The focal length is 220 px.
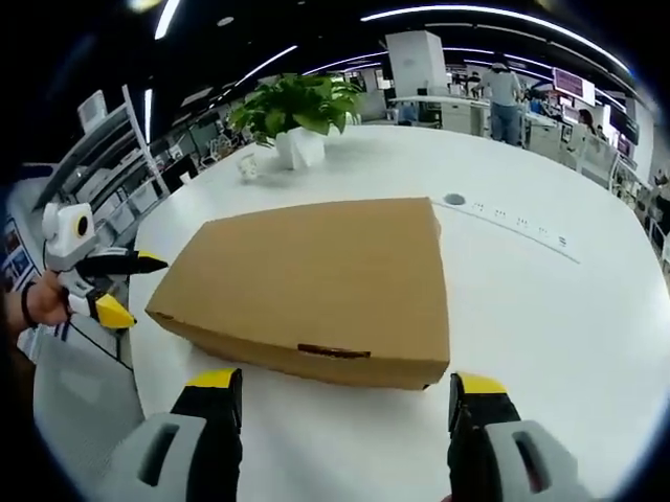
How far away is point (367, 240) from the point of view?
0.158 m

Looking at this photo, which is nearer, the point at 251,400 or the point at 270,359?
the point at 270,359

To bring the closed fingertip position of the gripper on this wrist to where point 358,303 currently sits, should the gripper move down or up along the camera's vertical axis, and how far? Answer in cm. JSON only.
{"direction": "up", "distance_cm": 3.7}

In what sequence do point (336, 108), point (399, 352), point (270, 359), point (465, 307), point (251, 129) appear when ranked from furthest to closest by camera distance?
point (251, 129)
point (336, 108)
point (465, 307)
point (270, 359)
point (399, 352)

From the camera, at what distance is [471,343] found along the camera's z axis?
0.177 meters

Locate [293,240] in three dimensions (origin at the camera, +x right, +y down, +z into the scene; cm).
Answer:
(-4.2, -2.6, 17.9)

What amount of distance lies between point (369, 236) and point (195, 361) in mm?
258

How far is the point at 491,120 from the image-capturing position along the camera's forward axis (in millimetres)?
1640

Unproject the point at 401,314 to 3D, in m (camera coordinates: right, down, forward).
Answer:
(0.031, 0.023, 0.115)

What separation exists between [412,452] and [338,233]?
0.188 meters

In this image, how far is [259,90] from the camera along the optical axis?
36.9 centimetres

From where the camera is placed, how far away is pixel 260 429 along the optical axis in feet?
0.513

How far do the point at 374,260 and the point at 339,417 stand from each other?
0.134 metres

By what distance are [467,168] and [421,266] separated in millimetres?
450

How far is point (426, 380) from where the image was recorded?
0.109 metres

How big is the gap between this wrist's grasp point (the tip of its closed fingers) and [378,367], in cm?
2.0

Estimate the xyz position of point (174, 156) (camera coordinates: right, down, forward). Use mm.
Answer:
(-4728, -3191, 4128)

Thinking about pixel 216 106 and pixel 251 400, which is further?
pixel 216 106

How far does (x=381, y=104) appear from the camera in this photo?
3.551 meters

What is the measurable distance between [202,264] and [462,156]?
2.071 feet

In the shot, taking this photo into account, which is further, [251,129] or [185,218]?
[185,218]

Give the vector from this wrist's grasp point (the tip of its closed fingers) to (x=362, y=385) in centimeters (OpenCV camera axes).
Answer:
(0.4, 4.2, 4.3)

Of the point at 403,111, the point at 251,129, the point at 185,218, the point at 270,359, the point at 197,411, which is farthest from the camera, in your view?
the point at 403,111

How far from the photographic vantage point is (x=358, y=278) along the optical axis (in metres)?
0.137

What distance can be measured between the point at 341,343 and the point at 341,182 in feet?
1.384

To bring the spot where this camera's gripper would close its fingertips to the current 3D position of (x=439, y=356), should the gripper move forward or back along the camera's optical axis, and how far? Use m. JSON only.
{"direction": "back", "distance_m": 0.033}

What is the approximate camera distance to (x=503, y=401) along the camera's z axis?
0.203ft
